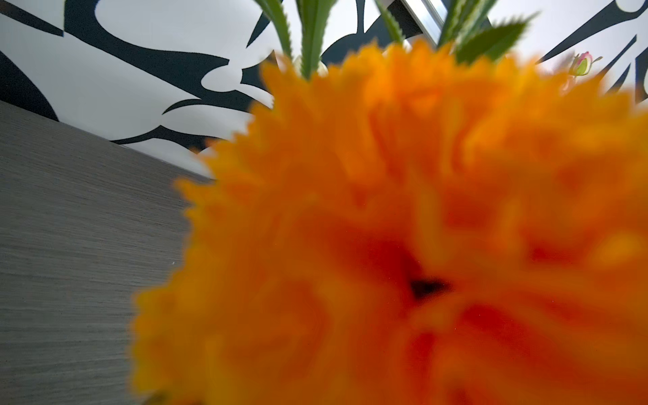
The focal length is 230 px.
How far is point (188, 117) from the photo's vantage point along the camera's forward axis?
0.351 metres

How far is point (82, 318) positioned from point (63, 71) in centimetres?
27.7

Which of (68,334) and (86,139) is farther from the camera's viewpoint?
(86,139)

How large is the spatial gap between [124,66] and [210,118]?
10.9cm

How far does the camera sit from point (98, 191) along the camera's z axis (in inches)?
11.49

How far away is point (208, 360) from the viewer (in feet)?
0.235

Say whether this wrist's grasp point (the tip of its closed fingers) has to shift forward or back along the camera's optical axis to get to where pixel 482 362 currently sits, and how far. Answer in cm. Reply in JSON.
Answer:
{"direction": "back", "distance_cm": 3.3}

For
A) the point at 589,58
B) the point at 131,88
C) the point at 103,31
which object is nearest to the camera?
the point at 103,31

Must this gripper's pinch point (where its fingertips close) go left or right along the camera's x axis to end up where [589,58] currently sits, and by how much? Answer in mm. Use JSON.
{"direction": "right", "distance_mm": 449}

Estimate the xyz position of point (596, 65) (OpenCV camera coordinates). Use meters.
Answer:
(0.494, -0.225, 0.417)

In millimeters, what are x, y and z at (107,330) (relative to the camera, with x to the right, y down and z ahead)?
(-226, 128, 228)

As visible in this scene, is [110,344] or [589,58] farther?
[589,58]

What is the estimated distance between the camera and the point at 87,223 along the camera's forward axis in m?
0.266

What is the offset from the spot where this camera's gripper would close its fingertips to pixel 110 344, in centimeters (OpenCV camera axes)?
(-21.9, 8.9, 13.0)

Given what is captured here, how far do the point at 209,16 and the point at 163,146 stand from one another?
0.208m

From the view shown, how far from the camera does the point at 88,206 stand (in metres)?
0.276

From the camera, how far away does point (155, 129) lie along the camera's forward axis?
35.2cm

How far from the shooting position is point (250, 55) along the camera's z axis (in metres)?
0.310

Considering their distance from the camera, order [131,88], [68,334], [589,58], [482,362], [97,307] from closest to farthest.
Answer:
[482,362]
[68,334]
[97,307]
[131,88]
[589,58]

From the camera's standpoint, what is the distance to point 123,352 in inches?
8.95

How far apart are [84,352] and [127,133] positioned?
275 mm

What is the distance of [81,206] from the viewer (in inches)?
10.67

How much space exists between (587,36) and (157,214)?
0.744 meters

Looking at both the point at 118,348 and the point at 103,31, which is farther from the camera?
the point at 103,31

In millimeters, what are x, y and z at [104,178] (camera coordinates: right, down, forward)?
(-306, -21, 305)

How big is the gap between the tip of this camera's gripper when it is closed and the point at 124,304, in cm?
28.0

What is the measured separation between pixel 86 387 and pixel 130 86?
321mm
